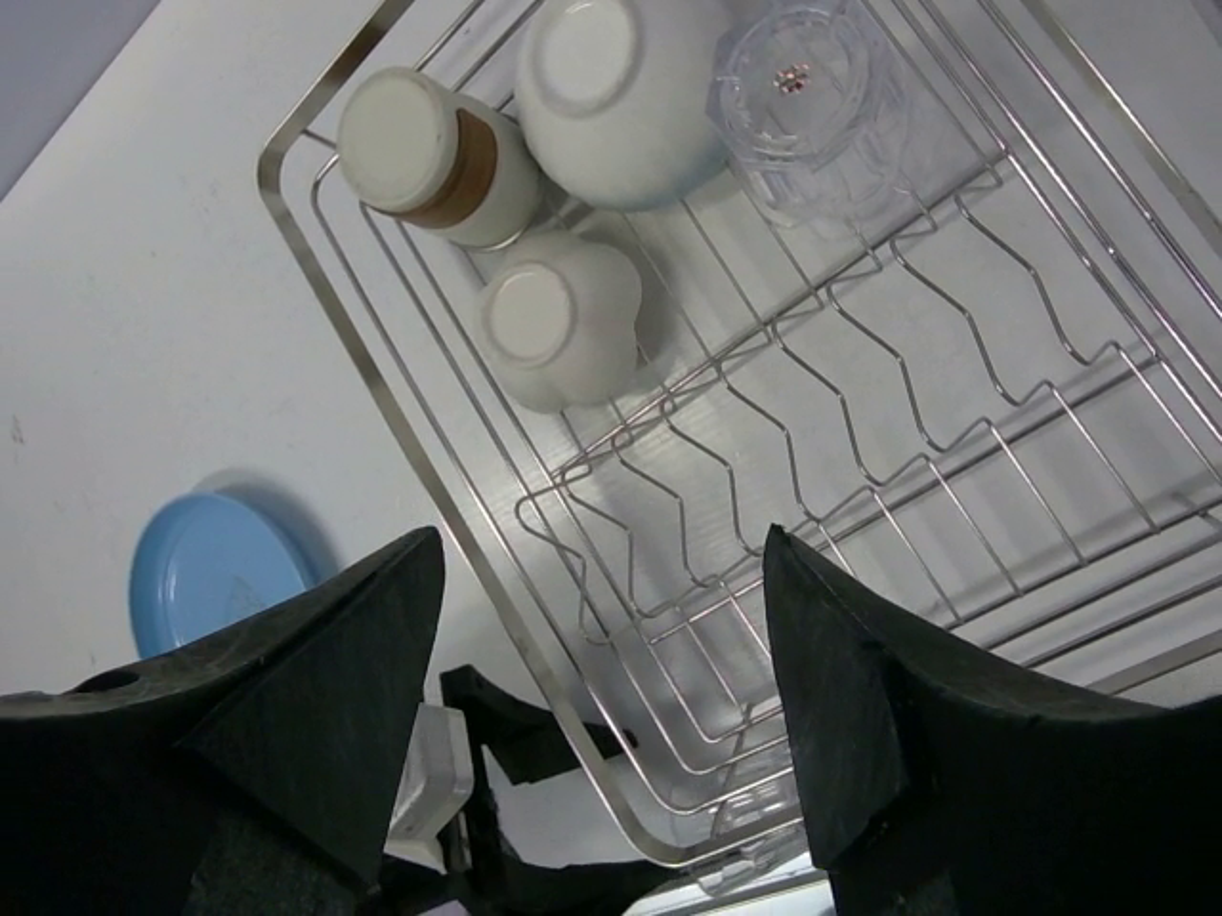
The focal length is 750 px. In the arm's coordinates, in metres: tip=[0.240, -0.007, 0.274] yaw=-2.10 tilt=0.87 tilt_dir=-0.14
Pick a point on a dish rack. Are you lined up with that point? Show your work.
Dish rack: pixel (961, 390)
Going straight down, the gripper lands at: (829, 447)
Gap right in the image ≈ 0.062 m
Gap up in the image ≈ 0.031 m
Image right, in the arm's axes = (cos(yaw), sin(yaw)) = (cos(-2.10), sin(-2.10)) = (-0.505, -0.863)
Image up, in the arm's axes = (-sin(yaw), cos(yaw)) = (0.863, -0.505)
Move = gap right × image right + gap up × image up = 0.062 × (-0.505, -0.863) + 0.031 × (0.863, -0.505) = (-0.005, -0.069) m
Target = tip + move = (0.240, -0.007) + (-0.005, -0.069) = (0.235, -0.076) m
Distance to move = √((-0.005)² + (-0.069)²) = 0.069 m
Lined up (within 0.02 m)? 0.069 ≥ 0.02, so no
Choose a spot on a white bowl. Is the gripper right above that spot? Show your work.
White bowl: pixel (554, 329)
Going straight down, the gripper lands at: (829, 447)
Gap right in the image ≈ -0.123 m
Gap up in the image ≈ 0.060 m
Image right, in the arm's axes = (cos(yaw), sin(yaw)) = (cos(-2.10), sin(-2.10)) = (-0.505, -0.863)
Image up, in the arm's axes = (-sin(yaw), cos(yaw)) = (0.863, -0.505)
Move = gap right × image right + gap up × image up = -0.123 × (-0.505, -0.863) + 0.060 × (0.863, -0.505) = (0.114, 0.076) m
Target = tip + move = (0.240, -0.007) + (0.114, 0.076) = (0.354, 0.069) m
Distance to move = √(0.114² + 0.076²) = 0.137 m
Lined up (within 0.02 m)? 0.137 ≥ 0.02, so no
